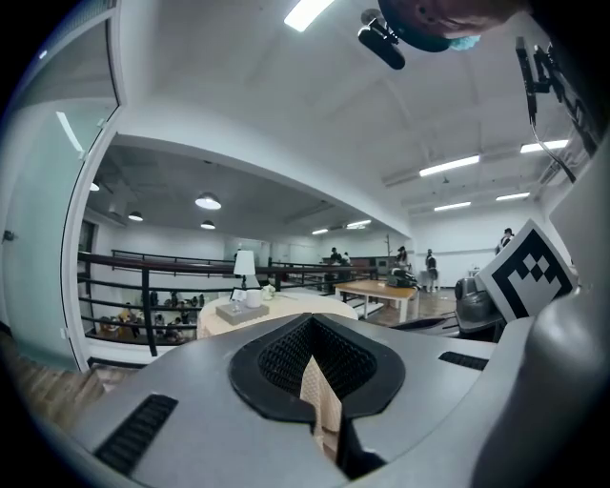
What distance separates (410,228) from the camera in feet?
17.165

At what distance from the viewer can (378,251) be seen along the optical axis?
18.501 ft

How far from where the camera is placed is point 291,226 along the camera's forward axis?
21.481ft

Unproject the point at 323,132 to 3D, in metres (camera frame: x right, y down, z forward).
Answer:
(0.283, -2.146, 2.378)

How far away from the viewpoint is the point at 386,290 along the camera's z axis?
158.0 centimetres

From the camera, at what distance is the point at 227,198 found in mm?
4459

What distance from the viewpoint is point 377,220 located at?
3.328 m

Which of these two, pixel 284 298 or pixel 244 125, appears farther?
pixel 244 125

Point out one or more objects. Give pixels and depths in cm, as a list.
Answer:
- cup (254, 298): 71.7 cm

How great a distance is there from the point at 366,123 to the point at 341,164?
960mm

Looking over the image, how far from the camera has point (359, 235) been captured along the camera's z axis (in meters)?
6.112

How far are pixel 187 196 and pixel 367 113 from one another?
5.545m

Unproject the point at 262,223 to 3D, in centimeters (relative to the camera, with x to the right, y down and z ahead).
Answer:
(-197.6, -82.9, 596.0)

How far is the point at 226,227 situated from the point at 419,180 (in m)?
6.730

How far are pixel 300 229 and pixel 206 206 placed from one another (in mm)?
4290

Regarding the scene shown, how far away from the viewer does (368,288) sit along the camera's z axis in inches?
66.82

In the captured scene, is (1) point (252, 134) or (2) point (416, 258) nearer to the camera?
(1) point (252, 134)

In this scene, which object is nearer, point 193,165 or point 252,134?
point 252,134
